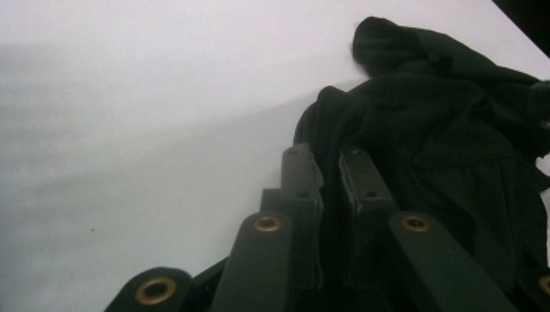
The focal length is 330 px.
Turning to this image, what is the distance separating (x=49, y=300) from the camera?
0.143m

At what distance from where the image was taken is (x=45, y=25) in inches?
8.29

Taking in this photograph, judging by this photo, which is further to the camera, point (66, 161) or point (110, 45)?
point (110, 45)

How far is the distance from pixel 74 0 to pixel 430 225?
0.856 ft

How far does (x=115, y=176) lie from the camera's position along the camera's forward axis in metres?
0.178

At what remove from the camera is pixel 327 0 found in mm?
338

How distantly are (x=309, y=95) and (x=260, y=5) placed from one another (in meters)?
0.104

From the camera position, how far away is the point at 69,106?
189 millimetres

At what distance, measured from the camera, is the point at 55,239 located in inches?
6.11

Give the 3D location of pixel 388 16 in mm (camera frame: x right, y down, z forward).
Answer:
(128, -157, 364)

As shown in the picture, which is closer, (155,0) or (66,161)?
(66,161)

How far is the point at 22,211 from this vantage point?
0.156 m

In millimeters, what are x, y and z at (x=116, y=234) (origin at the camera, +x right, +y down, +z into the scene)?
(-76, 38, 164)

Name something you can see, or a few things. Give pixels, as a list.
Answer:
- garment (442, 121)

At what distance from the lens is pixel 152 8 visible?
0.249 m

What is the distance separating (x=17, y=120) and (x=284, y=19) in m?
0.214

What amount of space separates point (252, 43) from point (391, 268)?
23.1 centimetres

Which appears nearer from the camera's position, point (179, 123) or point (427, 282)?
point (427, 282)
